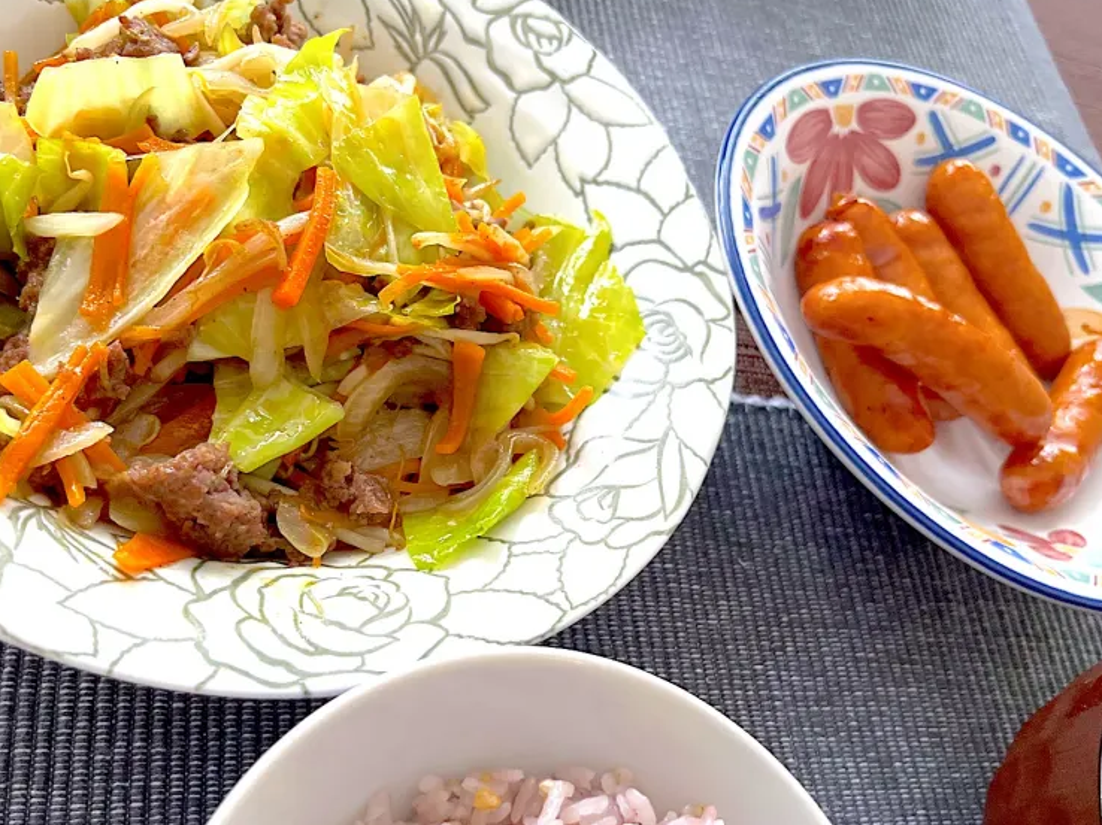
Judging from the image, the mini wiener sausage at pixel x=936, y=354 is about 6.9 cm long.
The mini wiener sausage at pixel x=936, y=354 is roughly 1.9 cm across.
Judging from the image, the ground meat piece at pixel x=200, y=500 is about 3.4 cm long.
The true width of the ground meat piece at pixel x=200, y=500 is 2.0 cm.
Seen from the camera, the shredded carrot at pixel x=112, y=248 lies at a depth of 30.9 cm.
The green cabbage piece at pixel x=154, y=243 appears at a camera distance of 31.3 cm.
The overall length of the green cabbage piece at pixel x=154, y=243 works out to 6.9 cm.
